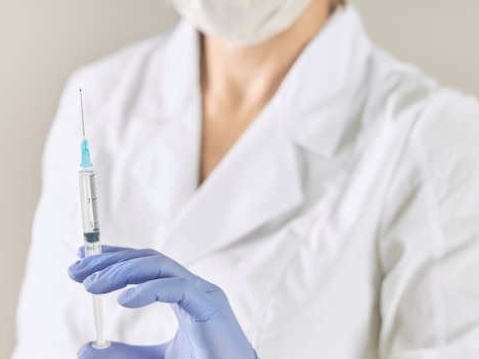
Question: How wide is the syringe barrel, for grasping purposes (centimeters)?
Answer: 1.0cm.

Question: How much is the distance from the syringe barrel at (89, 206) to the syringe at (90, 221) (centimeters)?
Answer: 1.0cm.

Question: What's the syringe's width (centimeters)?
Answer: 1.0cm.

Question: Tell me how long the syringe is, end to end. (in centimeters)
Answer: 16.4cm.

